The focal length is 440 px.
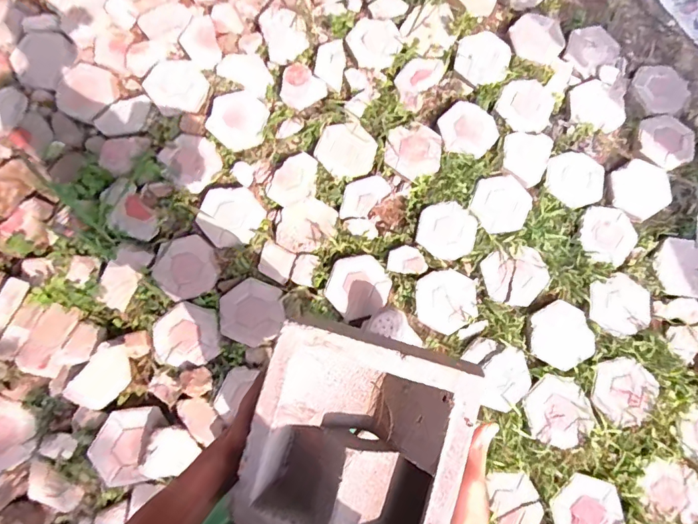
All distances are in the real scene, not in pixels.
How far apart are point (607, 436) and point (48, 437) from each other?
1.63m

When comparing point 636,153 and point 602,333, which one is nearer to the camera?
point 602,333

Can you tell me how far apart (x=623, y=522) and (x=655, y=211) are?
0.97 m

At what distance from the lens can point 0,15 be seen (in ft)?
5.67

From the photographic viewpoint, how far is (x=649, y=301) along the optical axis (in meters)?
1.33

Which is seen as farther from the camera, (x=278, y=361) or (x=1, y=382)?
(x=1, y=382)

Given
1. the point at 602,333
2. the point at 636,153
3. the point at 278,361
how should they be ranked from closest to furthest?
1. the point at 278,361
2. the point at 602,333
3. the point at 636,153

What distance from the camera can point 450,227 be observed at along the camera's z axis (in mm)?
1473

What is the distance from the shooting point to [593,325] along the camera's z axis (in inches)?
52.40

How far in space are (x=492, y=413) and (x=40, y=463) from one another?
1297mm

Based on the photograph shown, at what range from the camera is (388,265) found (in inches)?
57.17

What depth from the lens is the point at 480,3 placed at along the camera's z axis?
5.274 ft

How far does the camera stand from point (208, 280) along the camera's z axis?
147.7cm

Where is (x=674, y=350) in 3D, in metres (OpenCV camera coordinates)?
(0.999, 0.271, 1.258)

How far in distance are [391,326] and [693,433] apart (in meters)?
0.98

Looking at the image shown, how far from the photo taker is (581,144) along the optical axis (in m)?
1.49

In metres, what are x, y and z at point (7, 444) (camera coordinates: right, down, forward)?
(-0.960, 0.517, 1.362)

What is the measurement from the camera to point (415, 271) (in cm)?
144.7

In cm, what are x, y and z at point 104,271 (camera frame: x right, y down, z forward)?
(-75.4, 3.0, 146.3)

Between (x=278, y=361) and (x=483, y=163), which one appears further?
(x=483, y=163)

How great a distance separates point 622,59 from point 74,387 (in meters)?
2.10

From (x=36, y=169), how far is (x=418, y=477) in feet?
5.29

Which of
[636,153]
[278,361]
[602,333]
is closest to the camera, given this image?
[278,361]
